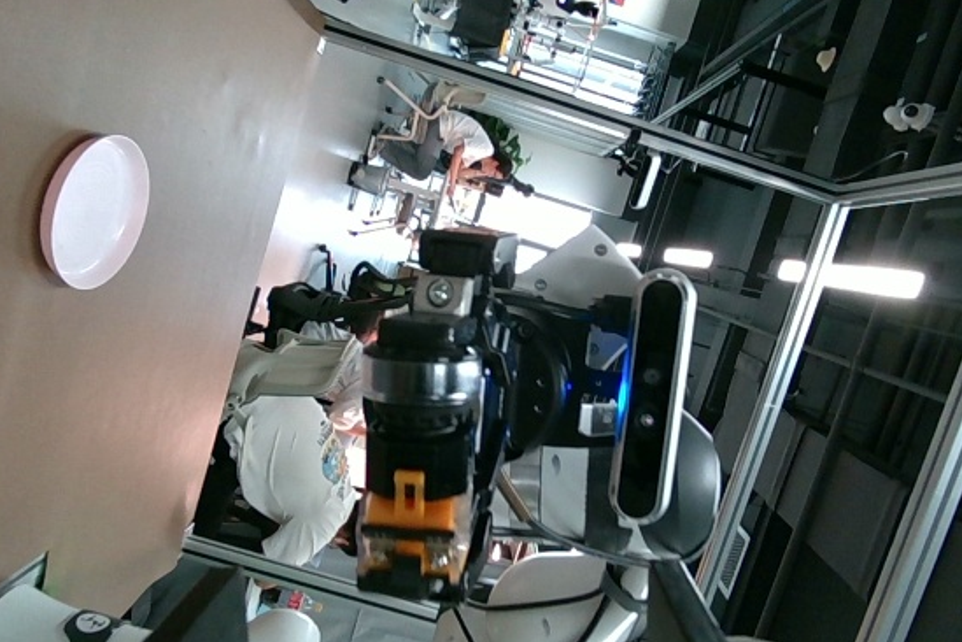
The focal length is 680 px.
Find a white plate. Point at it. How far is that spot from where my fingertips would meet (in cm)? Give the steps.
Where the fingertips would meet: at (452, 576), depth ≈ 16.4 cm
White plate: at (97, 197), depth ≈ 76.2 cm
Forward = object depth - fingertip depth = 76.2 - 16.4 = 59.8 cm
Right of the fingertips ≈ -43.9 cm
Down from the fingertips ≈ -20.1 cm
Distance = √(forward² + right² + down²) = √(59.8² + (-43.9)² + (-20.1)²) = 76.9 cm
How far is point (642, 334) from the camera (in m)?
0.250
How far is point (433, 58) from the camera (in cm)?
136.0
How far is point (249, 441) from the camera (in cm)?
222.1
